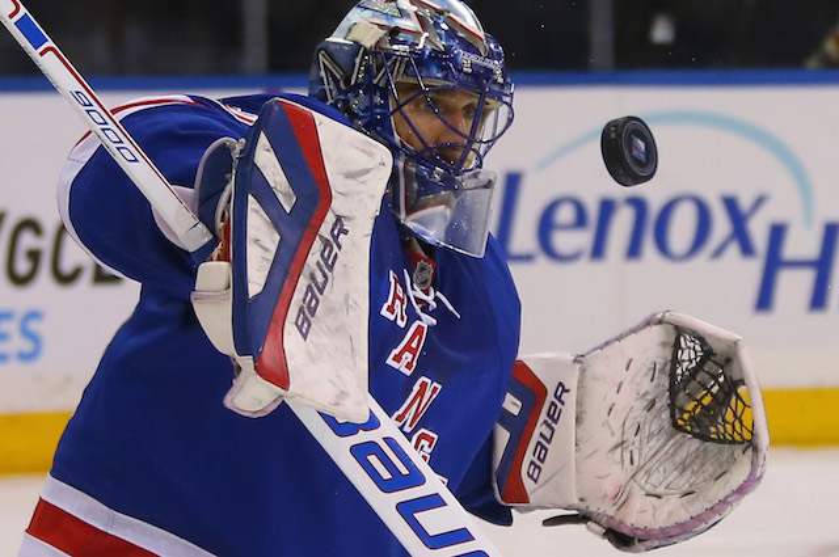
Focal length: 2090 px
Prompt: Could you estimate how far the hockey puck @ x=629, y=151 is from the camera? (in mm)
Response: 2293 mm

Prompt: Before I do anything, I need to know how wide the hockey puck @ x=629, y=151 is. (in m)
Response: 0.075 m

